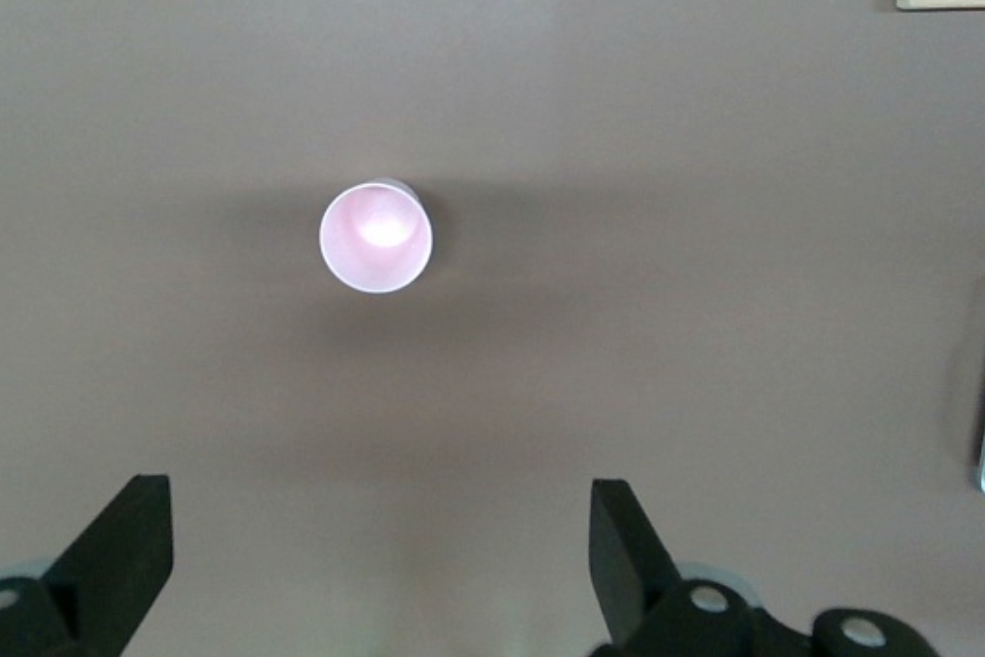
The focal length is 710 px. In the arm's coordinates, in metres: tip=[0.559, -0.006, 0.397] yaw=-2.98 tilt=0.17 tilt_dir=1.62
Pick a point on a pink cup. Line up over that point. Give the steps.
Pink cup: pixel (376, 228)
Going straight down, the gripper lands at: (425, 174)
Offset right in the image ≈ -0.039 m
Offset up in the image ≈ -0.041 m
Image right, in the arm's axes = (cos(yaw), sin(yaw)) = (cos(-2.98), sin(-2.98)) = (-0.987, -0.161)
Image up, in the arm's axes = (-sin(yaw), cos(yaw)) = (0.161, -0.987)
Move = offset right × image right + offset up × image up = -0.039 × (-0.987, -0.161) + (-0.041) × (0.161, -0.987) = (0.032, 0.047) m
Goal = tip + move = (0.559, -0.006) + (0.032, 0.047) = (0.591, 0.041) m
Distance to move = √(0.032² + 0.047²) = 0.057 m
Lined up before the move (within 0.02 m)? 0.057 ≥ 0.02, so no
